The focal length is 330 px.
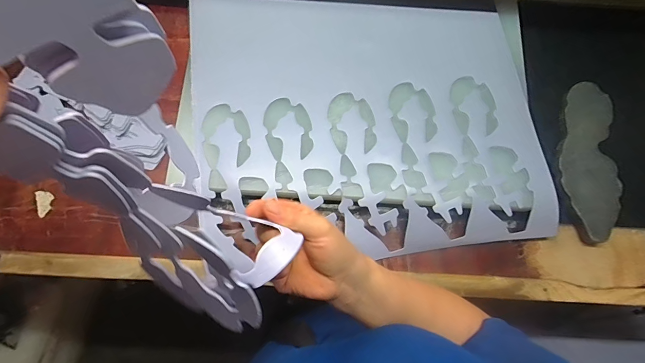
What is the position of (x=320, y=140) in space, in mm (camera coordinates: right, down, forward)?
(-4, -67, 543)

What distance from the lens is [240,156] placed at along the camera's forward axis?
20.94 inches

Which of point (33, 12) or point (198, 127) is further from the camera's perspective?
point (198, 127)

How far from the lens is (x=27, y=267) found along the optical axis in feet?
1.64

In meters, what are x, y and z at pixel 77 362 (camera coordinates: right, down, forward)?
(-0.883, 0.651, 1.190)

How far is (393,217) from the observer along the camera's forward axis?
1.714 ft

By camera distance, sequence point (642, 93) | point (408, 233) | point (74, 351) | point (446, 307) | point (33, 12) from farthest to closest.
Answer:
point (74, 351) → point (642, 93) → point (408, 233) → point (446, 307) → point (33, 12)

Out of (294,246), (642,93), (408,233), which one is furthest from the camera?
(642,93)

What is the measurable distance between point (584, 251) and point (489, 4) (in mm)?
465

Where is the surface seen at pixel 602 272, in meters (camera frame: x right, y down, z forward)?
(0.457, 0.149, 0.538)

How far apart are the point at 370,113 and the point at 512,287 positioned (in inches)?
13.97

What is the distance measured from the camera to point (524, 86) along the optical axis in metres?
0.58

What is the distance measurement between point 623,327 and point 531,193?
24.74 inches

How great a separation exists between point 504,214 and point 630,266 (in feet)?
0.78

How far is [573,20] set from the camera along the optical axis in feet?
1.98

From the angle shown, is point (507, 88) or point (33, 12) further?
point (507, 88)

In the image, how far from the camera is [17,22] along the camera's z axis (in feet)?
0.36

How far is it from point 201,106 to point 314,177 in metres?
0.22

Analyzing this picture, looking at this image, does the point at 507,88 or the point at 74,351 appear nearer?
the point at 507,88

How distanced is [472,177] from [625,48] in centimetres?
41.3

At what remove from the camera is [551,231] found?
1.770 ft

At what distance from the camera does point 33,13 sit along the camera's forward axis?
113mm

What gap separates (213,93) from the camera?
55.8 centimetres
